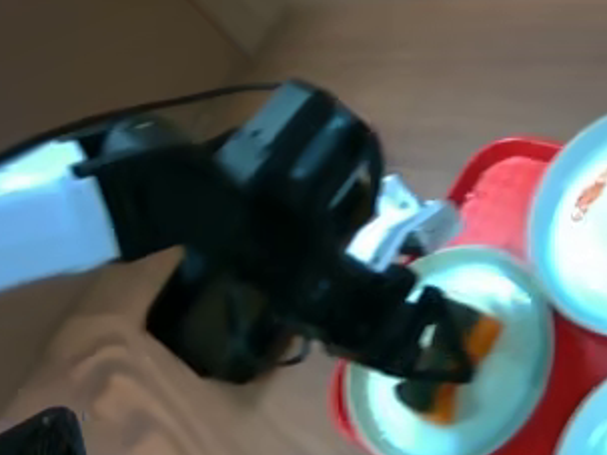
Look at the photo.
Compared to pixel (385,261), how much farther from the lens is pixel (429,25)?
A: 0.328m
B: 0.548m
C: 0.915m
Answer:
A
Compared to pixel (335,265), how much farther from the lens is pixel (51,399)?
A: 0.297m
B: 1.361m
C: 0.494m
D: 0.820m
Answer:
C
Estimate the camera's range to pixel (323,161).
A: 0.610m
B: 1.588m
C: 0.378m
D: 0.984m
Answer:
C
Find the distance between pixel (95,87) and the camera.
A: 0.967m
B: 0.603m
C: 0.376m
Answer:
A
Could you estimate how far pixel (47,315) is from the camera?
A: 0.980m
B: 0.671m
C: 1.432m
Answer:
A
